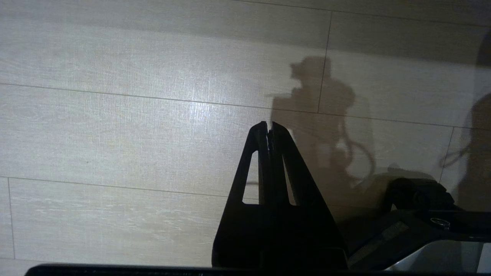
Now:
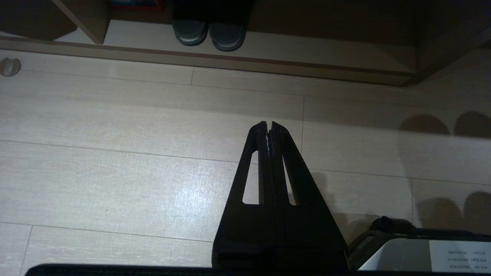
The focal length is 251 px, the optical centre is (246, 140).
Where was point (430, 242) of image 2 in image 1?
[484, 245]
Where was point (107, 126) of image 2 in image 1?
[64, 57]
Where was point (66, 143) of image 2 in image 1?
[16, 81]
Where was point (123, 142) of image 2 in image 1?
[90, 79]
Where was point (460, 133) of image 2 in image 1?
out of view
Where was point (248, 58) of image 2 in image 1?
out of view
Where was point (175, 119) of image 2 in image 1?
[153, 47]
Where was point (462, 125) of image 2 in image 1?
out of view
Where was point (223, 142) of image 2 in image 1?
[220, 78]
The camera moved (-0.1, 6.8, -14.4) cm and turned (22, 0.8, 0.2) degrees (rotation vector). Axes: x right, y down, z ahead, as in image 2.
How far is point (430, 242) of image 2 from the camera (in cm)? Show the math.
Match in image 1: (484, 245)
Lens distortion: small
Without the rotation = (484, 245) rotated by (-22, -0.8, -0.2) degrees = (546, 384)
Parallax in y = 384 - 242 = 142 px
Pixels from centre = 384 - 140 = 244 px
Depth = (focal length * move down - pixels from centre * move ahead) / parallax = (251 * 6.8 - 244 * (-14.4)) / 142 = (1706.8 - (-3513.6)) / 142 = 5220.4 / 142 = 36.8 cm
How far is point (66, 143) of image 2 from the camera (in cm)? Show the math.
Match in image 1: (16, 81)
Lens distortion: small
Without the rotation = (16, 81) rotated by (-22, -0.8, -0.2) degrees = (13, 179)
Parallax in x = 13 - 66 = -53 px
Pixels from centre = 13 - 246 = -233 px
Depth = (focal length * move right - pixels from centre * move ahead) / parallax = (251 * (-0.1) - (-233) * (-14.4)) / (-53) = (-25.1 - 3355.2) / (-53) = -3380.3 / (-53) = 63.8 cm
